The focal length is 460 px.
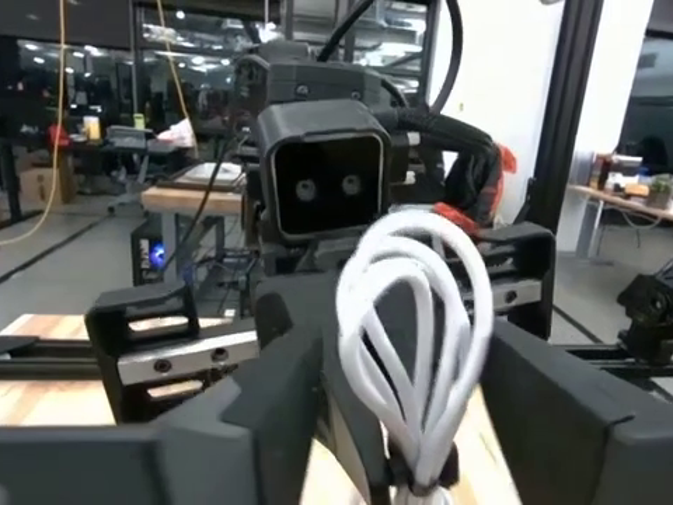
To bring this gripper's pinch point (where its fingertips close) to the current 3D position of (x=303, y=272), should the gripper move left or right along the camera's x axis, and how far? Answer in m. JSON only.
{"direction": "left", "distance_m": 0.027}

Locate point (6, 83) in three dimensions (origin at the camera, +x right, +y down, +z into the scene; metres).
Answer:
(-2.562, -1.313, 3.614)

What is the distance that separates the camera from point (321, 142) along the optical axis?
16.5cm

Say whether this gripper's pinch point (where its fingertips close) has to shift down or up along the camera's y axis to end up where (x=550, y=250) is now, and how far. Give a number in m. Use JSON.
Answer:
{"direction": "up", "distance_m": 0.021}

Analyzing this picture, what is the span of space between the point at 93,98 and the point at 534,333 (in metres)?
4.540

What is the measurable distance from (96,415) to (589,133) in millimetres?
4126

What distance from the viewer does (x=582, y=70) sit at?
55.0 cm

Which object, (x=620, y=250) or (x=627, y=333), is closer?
(x=627, y=333)

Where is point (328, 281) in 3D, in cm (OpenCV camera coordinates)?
(-0.2, 1.0, 15.6)

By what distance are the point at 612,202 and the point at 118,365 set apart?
3702mm

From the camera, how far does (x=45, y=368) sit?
59.7cm

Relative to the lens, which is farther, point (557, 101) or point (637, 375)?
point (637, 375)

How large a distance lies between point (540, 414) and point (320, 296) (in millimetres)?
88

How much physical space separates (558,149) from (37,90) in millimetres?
4163

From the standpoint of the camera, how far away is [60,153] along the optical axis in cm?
381.5

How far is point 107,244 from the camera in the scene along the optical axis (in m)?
3.707

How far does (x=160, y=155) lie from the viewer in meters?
3.587

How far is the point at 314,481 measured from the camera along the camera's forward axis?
1.507 feet

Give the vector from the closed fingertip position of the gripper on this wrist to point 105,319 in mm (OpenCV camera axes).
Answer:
(-92, 2, 46)

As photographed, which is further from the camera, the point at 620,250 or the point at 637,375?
the point at 620,250

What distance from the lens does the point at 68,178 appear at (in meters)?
4.153

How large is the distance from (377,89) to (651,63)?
17.390ft

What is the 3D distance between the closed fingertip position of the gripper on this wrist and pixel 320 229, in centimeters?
8.5

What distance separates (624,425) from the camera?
56 millimetres

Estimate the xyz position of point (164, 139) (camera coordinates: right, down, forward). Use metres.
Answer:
(-1.342, -0.885, 3.617)

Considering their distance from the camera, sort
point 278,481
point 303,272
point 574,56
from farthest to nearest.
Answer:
point 574,56, point 303,272, point 278,481

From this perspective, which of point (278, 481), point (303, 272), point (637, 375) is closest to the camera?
point (278, 481)
